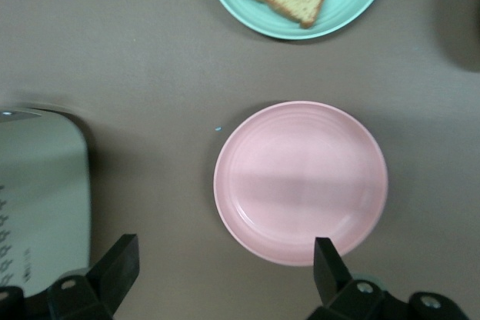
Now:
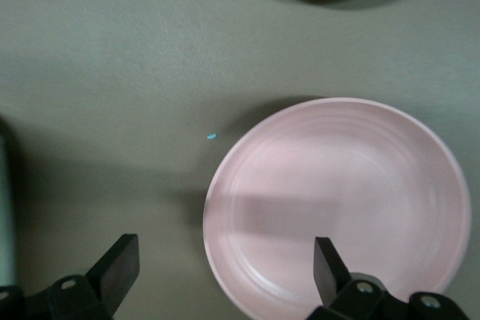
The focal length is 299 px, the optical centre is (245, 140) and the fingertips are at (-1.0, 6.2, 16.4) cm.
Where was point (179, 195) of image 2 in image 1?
[198, 169]
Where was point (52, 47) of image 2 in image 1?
[115, 74]
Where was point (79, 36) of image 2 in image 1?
[132, 67]
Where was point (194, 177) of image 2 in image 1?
[207, 156]
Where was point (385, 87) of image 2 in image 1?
[330, 94]
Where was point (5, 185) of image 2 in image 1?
[87, 169]
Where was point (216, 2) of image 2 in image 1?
[219, 43]
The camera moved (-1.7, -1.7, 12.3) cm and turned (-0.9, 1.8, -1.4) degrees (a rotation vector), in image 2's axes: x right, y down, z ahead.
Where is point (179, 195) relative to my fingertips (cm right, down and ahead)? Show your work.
In image 1: (198, 169)
Lens distortion: small
Corrected for the turn = (198, 169) rotated by (0.9, -1.8, 1.4) degrees = (188, 163)
Disparity in y = 163 - 195 = -32 px
Pixels from centre = 163 - 140 = 23 px
Depth = (focal length · move down - pixels from centre · move ahead) / disparity = (299 · (-1.7) - 23 · 12.3) / (-32) = (-508.3 - 282.9) / (-32) = -791.2 / (-32) = 24.7 cm
Right of the camera = (x - centre x) · depth / focal length = (179 - 245) · 24.7 / 299 = -5.5 cm
Down from the camera = (y - centre y) · depth / focal length = (195 - 140) · 24.7 / 299 = 4.5 cm
From the fingertips = (right, down, depth) - fingertips = (-5.5, 4.5, 24.7) - (-1.0, 6.2, 16.4) = (-4.5, -1.7, 8.3) cm
Between the fingers? no
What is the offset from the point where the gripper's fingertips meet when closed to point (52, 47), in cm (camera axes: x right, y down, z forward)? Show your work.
In image 1: (115, 74)
Lens distortion: small
Corrected for the turn = (115, 74) rotated by (0.9, -1.8, 1.4) degrees = (105, 65)
Disparity in x = 105 - 52 = 53 px
Pixels from centre = 105 - 245 = -140 px
Depth = (focal length · move right - pixels from centre · move ahead) / disparity = (299 · (-1.7) - (-140) · 12.3) / 53 = (-508.3 - (-1722)) / 53 = 1213.7 / 53 = 22.9 cm
Right of the camera ≈ -15.0 cm
Down from the camera ≈ -7.2 cm
From the fingertips = (right, down, depth) - fingertips = (-15.0, -7.2, 22.9) - (-1.0, 6.2, 16.4) = (-14.0, -13.4, 6.5) cm
Between the fingers? no
